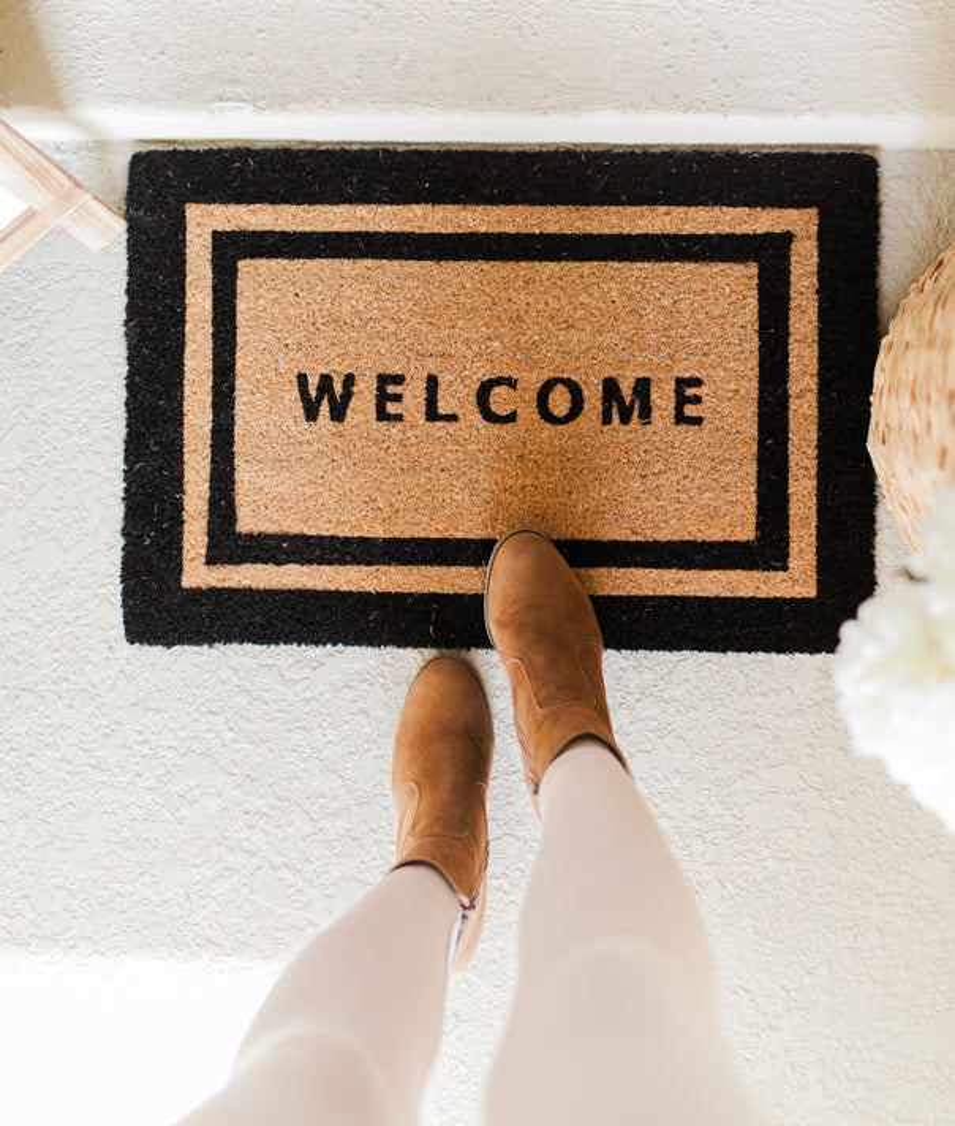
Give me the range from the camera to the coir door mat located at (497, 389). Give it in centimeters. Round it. 97 centimeters.
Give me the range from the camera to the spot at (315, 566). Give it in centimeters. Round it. 98 centimeters.
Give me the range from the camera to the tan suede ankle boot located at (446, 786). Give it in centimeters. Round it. 92 centimeters.
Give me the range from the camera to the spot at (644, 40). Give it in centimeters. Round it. 92 centimeters.
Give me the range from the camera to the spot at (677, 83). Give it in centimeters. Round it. 93 centimeters.
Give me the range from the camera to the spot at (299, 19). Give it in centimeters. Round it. 93 centimeters.
